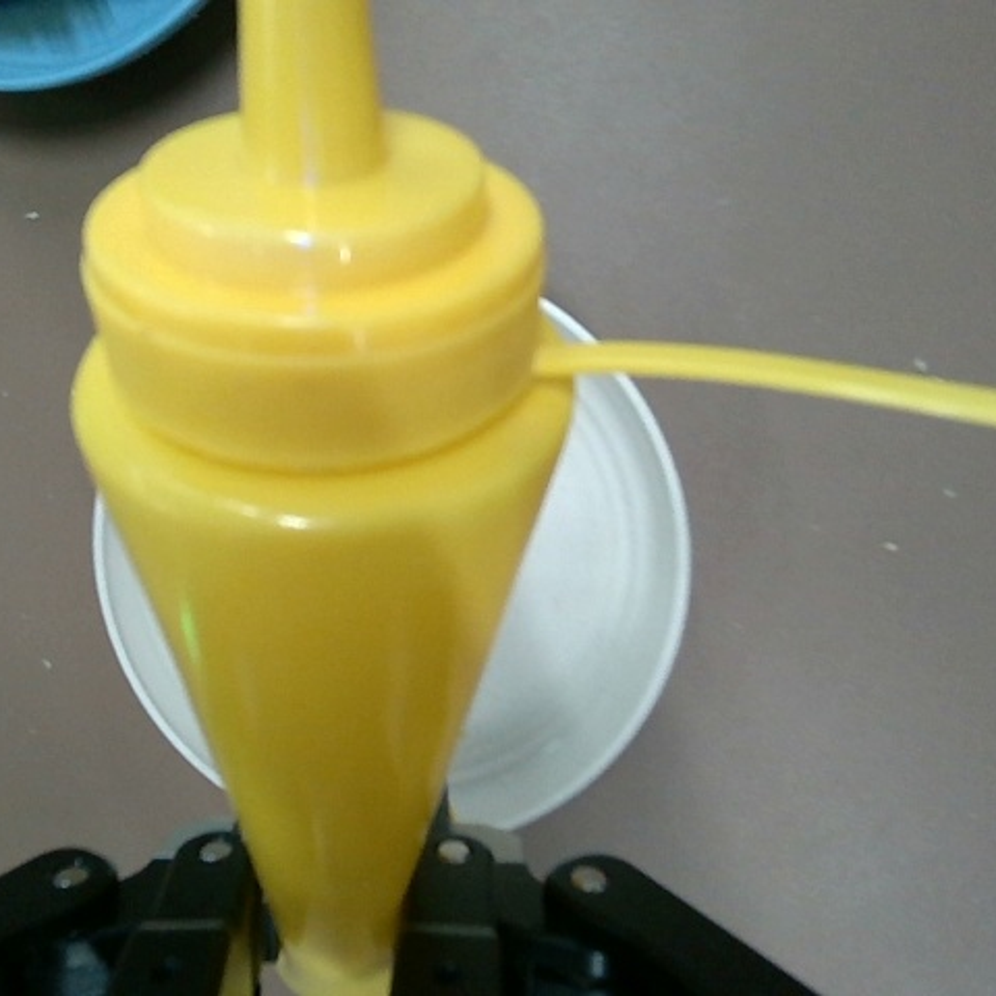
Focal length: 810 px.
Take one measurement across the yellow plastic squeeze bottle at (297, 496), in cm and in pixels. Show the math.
Actual span ~ 3.8 cm
Endpoints: (104, 496), (542, 496)
Apparent span = 542 - 104 = 438 px
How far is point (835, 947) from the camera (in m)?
0.272
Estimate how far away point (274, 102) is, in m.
0.057
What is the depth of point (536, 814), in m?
0.259
